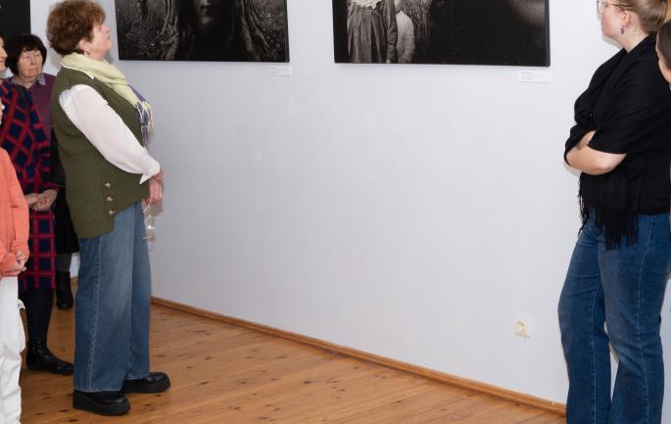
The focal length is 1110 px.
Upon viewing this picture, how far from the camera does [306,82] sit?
19.3ft

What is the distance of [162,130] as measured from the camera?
6977 mm

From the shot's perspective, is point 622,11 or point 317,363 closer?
point 622,11

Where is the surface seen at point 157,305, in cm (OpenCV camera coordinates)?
(-115, 60, 716)

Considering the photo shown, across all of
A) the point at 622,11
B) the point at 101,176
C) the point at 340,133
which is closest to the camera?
the point at 622,11

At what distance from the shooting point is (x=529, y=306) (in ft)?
16.1

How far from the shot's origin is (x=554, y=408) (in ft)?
15.9

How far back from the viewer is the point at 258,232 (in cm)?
636

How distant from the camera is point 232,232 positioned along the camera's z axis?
21.5 ft

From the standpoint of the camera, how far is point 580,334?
4.22 meters

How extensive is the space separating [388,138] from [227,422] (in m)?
1.58

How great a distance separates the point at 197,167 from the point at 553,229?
8.81 ft

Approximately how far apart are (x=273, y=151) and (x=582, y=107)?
7.97 ft

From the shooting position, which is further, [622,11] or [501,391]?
[501,391]

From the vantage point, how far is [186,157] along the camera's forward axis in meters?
6.81

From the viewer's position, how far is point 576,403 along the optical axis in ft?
14.0

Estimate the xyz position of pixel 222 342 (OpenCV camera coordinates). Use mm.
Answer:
(-627, 724, 6186)

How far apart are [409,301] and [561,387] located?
0.93m

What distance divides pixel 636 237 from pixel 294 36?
2.57m

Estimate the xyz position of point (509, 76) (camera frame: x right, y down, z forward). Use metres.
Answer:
(0.75, -0.58, 4.78)

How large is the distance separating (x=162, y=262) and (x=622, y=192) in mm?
3867

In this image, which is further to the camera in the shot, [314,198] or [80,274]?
[314,198]

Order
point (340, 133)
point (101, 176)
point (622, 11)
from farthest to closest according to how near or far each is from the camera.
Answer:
point (340, 133) → point (101, 176) → point (622, 11)
